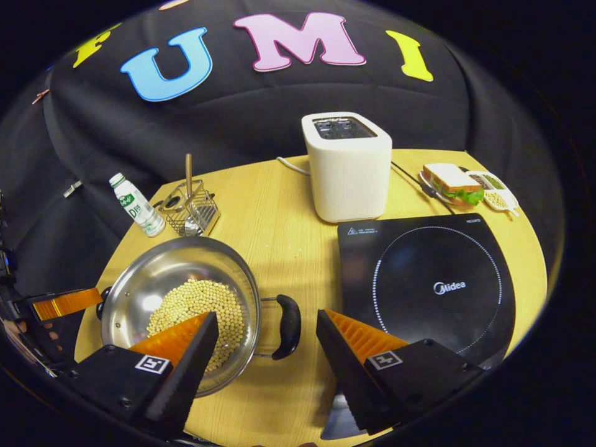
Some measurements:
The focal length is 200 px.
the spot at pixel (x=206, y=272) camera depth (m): 0.299
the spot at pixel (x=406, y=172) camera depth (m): 0.433
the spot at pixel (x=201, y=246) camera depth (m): 0.275
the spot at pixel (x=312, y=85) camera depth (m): 0.477
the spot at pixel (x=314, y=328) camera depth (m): 0.235
